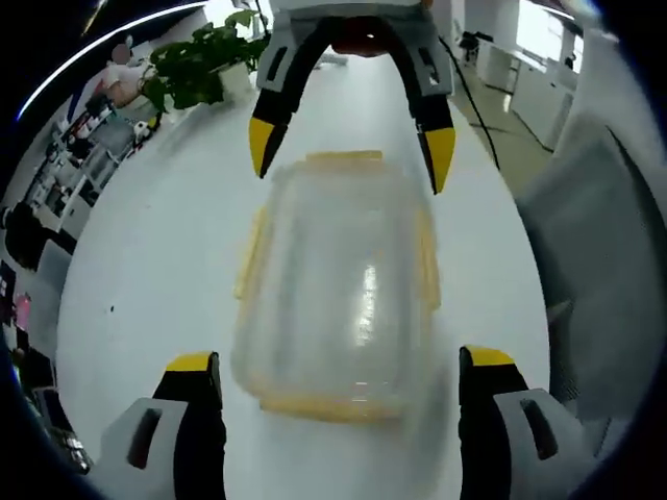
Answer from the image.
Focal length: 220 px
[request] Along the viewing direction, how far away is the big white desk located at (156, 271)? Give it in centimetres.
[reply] 22.7 cm
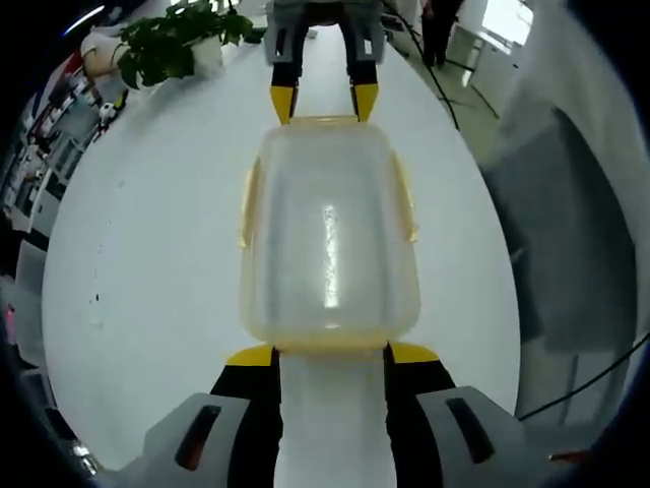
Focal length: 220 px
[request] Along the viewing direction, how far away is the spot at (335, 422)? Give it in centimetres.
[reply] 14.8 cm
